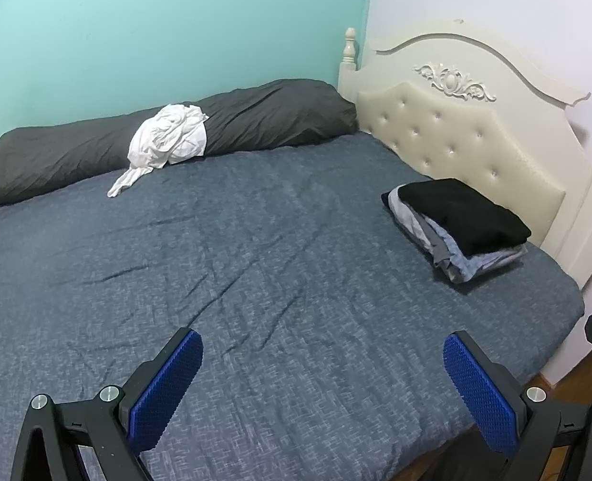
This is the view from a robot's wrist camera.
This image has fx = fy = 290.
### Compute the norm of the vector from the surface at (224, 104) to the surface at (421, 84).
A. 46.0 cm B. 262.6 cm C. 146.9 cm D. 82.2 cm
D. 82.2 cm

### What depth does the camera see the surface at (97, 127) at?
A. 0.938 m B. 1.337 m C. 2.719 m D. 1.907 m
A. 0.938 m

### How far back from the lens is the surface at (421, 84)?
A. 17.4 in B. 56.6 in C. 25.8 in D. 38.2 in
D. 38.2 in

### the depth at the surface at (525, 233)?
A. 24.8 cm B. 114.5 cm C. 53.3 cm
C. 53.3 cm

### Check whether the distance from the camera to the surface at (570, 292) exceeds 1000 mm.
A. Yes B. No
B. No

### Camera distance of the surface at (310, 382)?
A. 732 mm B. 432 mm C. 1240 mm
B. 432 mm

